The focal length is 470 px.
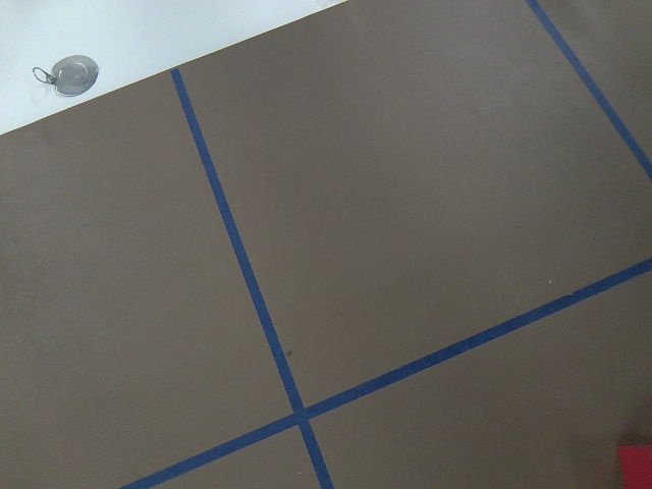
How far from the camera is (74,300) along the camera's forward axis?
46.4 centimetres

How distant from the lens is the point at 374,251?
0.458m

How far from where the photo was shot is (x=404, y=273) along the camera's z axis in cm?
44.9

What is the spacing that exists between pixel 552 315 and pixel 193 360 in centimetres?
33.2

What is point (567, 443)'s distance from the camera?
15.72 inches

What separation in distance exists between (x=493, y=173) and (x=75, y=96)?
21.45 inches

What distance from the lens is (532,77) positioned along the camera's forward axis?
0.499 m

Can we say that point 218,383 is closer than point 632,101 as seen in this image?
Yes

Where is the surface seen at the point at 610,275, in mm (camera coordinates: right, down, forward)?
(263, 27, 436)

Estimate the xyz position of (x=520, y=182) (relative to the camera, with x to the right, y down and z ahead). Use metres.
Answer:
(0.192, -0.063, 0.467)

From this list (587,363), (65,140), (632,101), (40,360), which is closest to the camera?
(587,363)

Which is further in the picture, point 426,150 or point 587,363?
point 426,150

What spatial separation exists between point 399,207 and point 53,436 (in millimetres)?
387

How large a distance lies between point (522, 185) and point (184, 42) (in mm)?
477

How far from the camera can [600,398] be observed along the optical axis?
407 mm

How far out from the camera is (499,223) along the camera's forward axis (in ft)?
1.499

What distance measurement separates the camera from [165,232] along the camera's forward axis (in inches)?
18.79

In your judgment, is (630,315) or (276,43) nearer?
(630,315)

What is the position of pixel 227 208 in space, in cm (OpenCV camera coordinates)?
(-10.0, -3.9, 48.1)

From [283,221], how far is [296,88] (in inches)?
6.06

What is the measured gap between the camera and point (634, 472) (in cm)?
37.9

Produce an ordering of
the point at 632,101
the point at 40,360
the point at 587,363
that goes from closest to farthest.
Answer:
the point at 587,363 < the point at 40,360 < the point at 632,101

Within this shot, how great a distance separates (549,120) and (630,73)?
0.105 m
